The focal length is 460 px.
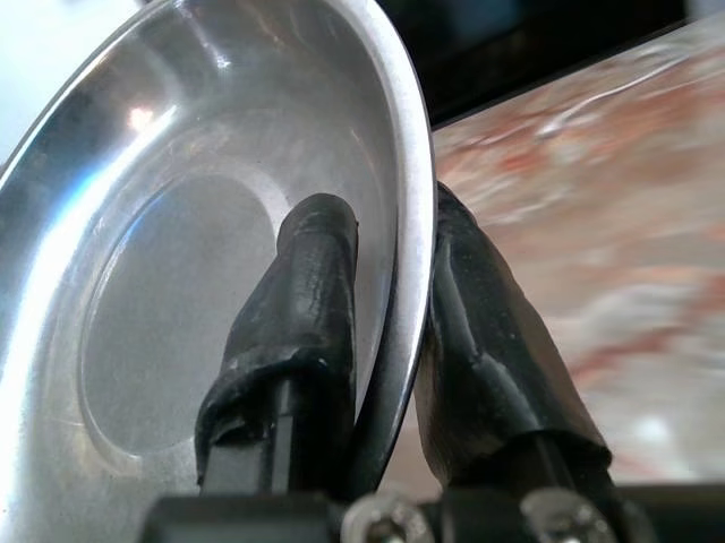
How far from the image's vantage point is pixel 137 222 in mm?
170

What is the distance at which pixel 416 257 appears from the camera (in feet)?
0.218

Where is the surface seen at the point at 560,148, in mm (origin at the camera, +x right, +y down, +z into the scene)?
(196, -115, 448)

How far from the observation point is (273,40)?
13.3 centimetres

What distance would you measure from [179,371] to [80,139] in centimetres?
10.7

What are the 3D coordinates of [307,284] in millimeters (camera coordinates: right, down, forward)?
(-7, 3, 63)

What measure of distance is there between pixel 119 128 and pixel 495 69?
36.85 inches

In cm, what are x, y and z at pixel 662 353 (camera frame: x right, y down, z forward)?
(14.3, 4.2, 21.5)

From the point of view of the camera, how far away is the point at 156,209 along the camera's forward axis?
165 millimetres

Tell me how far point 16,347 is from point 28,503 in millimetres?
57

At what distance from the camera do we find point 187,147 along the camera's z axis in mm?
166

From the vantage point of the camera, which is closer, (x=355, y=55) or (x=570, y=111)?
(x=355, y=55)

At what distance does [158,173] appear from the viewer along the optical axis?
0.172 metres

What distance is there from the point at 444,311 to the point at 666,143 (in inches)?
15.68

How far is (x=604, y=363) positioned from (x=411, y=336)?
200 mm

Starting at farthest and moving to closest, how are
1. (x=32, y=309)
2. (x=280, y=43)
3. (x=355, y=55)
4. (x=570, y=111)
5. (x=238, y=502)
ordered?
(x=570, y=111) → (x=32, y=309) → (x=280, y=43) → (x=355, y=55) → (x=238, y=502)

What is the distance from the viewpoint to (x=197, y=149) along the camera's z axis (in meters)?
0.163

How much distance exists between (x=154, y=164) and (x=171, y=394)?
3.62 inches

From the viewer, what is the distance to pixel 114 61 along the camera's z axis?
16.2 centimetres

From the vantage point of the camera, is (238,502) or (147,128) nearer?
(238,502)

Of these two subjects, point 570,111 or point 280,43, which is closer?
point 280,43

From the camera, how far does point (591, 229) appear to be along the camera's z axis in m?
0.318

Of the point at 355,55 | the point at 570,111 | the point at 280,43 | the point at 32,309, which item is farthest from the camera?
the point at 570,111
